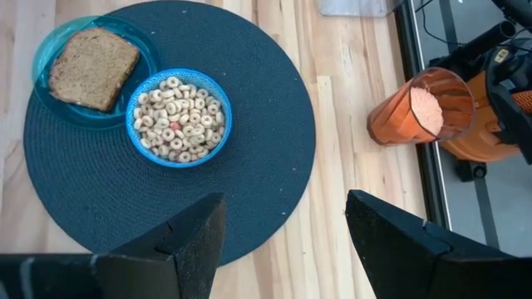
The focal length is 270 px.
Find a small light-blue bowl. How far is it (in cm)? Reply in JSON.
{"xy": [189, 75], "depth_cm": 33.0}
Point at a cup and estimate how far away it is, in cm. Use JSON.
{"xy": [426, 113], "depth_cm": 35.5}
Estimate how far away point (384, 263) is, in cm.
8.0
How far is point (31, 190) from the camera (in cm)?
32.7
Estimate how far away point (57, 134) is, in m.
0.340
